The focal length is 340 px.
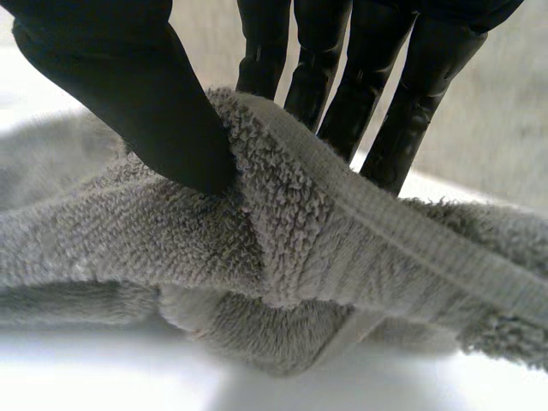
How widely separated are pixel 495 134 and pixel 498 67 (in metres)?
0.09

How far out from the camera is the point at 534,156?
47.7 centimetres

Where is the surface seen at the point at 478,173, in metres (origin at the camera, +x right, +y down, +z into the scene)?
(0.319, -0.045, 0.515)

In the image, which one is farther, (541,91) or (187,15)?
(187,15)

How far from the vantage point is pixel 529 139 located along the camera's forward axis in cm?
47.2

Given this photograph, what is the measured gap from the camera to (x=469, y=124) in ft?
1.63

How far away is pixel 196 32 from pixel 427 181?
489mm

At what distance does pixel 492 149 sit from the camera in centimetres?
49.6

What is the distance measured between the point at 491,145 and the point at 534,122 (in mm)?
56

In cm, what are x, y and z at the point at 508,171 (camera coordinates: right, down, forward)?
(35.3, -4.6, 49.8)

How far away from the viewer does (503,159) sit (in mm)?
495

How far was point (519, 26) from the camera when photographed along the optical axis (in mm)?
432

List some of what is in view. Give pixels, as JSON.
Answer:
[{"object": "towel", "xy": [325, 223]}]

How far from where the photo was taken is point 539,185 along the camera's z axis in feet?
1.60

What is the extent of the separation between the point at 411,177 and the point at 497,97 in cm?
15.8

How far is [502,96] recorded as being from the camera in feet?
1.53
